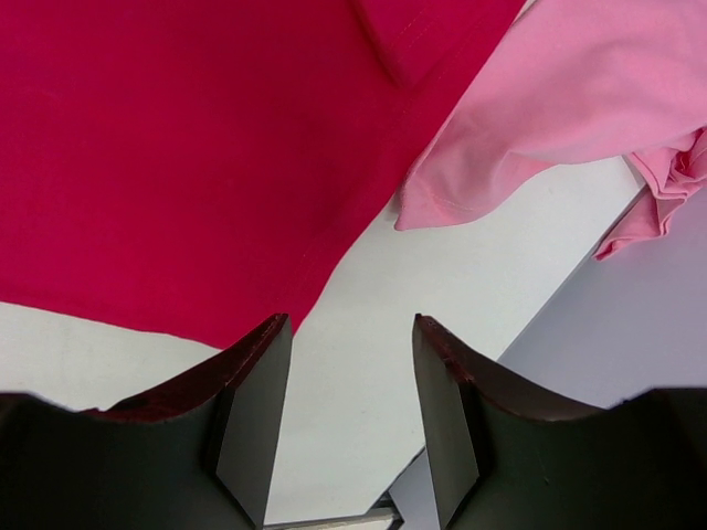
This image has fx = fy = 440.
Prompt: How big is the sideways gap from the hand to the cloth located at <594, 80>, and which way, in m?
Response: 0.118 m right

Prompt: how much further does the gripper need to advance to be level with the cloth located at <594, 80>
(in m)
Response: 0.123 m

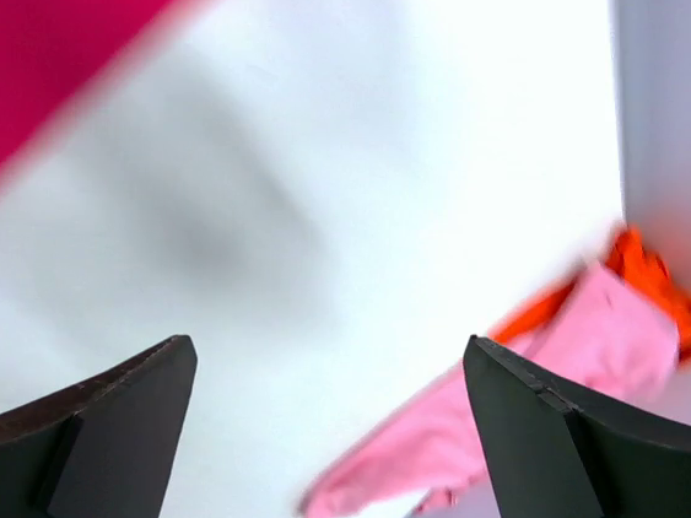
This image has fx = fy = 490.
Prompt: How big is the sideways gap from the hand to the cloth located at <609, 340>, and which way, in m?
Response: 0.257 m right

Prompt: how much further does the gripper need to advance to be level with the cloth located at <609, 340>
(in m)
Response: 0.163 m

